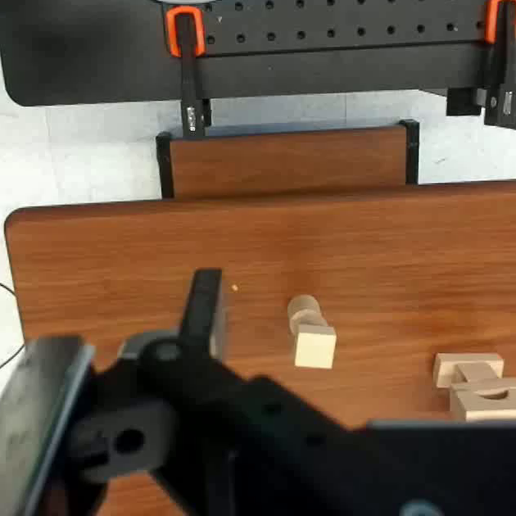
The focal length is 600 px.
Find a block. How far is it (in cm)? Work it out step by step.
Location: (314, 338)
Endpoints: (313, 367), (316, 325)
Span in pixels = √((316 - 313)² + (367 - 325)²) = 42 px
Actual span ≈ 3.3 cm
Distance = focal length × actual span / span in pixels = 600 × 3.3 / 42 = 47.1 cm
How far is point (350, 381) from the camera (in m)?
0.57
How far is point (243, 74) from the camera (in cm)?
51.5
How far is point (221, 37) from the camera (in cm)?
49.9
